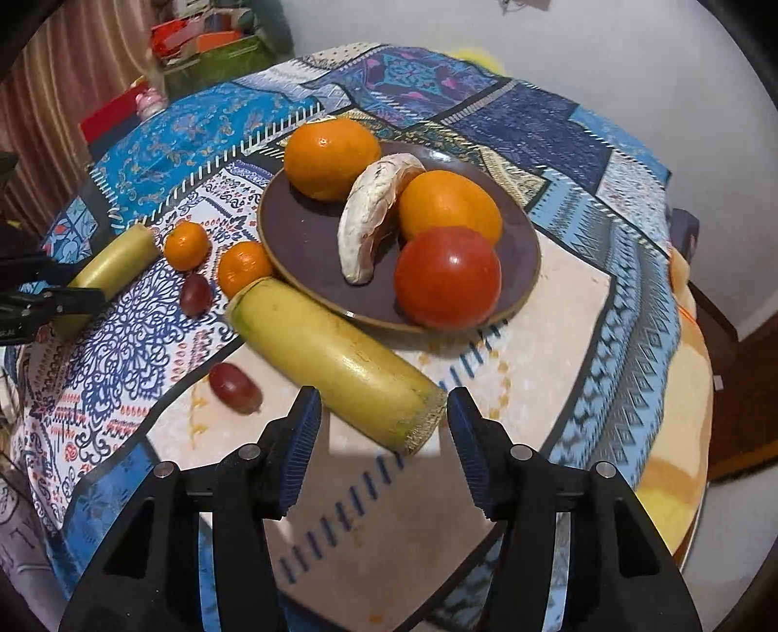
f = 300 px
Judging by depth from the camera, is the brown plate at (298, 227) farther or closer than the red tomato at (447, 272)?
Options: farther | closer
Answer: farther
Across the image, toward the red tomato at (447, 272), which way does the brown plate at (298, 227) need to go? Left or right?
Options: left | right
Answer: right
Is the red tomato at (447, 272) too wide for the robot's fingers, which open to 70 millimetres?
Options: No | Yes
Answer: No
